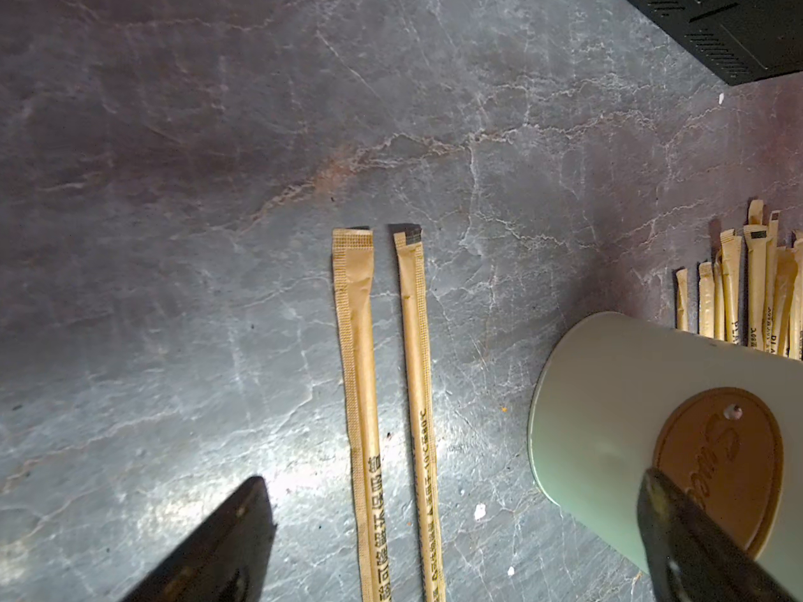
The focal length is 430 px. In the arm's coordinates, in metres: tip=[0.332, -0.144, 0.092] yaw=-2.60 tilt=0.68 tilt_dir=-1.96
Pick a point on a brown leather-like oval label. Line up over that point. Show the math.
Brown leather-like oval label: at (720, 438)
Where the gripper would land: (338, 379)
Offset right in the image ≈ 0.108 m
Offset up in the image ≈ -0.017 m
Image right, in the arm's axes = (cos(yaw), sin(yaw)) = (cos(-2.60), sin(-2.60)) = (-0.857, -0.516)
Image up, in the arm's axes = (-sin(yaw), cos(yaw)) = (0.516, -0.857)
Move = offset right * image right + offset up * image up = 0.108 * (-0.857, -0.516) + (-0.017) * (0.516, -0.857) = (-0.101, -0.041) m
New position = tip + move = (0.332, -0.144) + (-0.101, -0.041) = (0.231, -0.185) m
Length of the move = sqrt((-0.101)^2 + (-0.041)^2) = 0.109 m
Lined up before the move (within 0.02 m)? 0.109 >= 0.02, so no
